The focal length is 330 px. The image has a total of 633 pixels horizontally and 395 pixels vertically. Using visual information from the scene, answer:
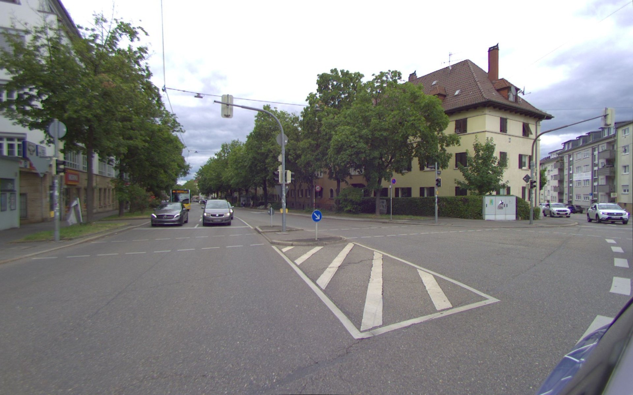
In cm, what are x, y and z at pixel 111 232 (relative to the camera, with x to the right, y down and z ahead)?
(-927, 171, 1510)

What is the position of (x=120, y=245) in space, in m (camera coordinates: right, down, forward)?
(-6.55, 1.70, 11.20)

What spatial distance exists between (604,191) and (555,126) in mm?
53653

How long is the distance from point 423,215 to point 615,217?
13.2 meters

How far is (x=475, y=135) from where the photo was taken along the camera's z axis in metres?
27.8

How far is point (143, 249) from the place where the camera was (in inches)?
403

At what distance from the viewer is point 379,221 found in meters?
23.3

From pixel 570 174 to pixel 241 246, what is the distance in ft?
285

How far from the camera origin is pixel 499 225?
62.2 feet

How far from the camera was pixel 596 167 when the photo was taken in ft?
199

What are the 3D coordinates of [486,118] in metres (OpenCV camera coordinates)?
(14.38, -6.01, 27.04)

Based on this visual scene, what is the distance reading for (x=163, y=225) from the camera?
65.7ft

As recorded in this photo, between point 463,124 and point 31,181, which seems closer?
point 31,181

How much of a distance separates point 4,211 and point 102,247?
35.2 feet

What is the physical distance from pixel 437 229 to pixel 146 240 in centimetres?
1314

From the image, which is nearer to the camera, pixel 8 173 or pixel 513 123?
pixel 8 173

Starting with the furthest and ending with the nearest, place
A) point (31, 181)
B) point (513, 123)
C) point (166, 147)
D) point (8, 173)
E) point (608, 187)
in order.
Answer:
point (608, 187), point (166, 147), point (513, 123), point (31, 181), point (8, 173)

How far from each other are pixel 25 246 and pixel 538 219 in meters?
27.9

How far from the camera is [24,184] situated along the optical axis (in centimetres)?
2228

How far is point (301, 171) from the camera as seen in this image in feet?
135

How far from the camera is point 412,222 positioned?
21.9m

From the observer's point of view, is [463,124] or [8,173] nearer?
[8,173]

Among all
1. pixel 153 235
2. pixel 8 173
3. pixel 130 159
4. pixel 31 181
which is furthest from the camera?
pixel 130 159
